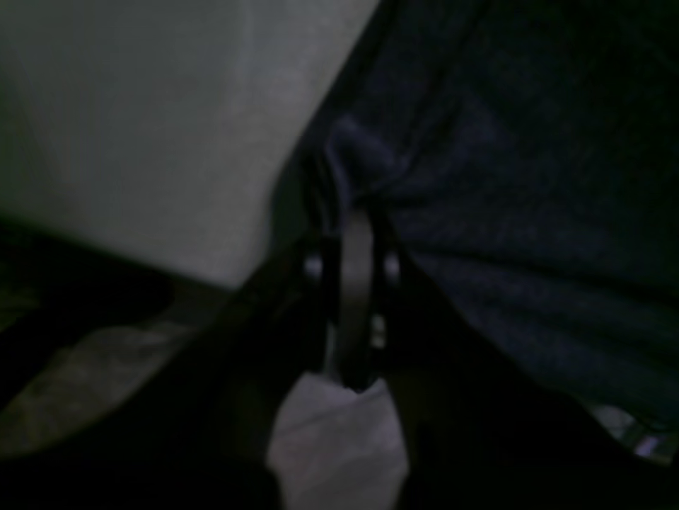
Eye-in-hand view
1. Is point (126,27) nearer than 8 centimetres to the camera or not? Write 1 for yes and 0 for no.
0
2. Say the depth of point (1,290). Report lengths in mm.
Point (1,290) sits about 849 millimetres away.
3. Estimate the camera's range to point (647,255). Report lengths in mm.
Point (647,255) sits about 148 millimetres away.
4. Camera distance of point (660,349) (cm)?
Depth: 15 centimetres.
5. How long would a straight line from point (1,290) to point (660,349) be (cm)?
I get 113 centimetres.
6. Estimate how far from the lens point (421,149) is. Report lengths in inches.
I'd estimate 5 inches.
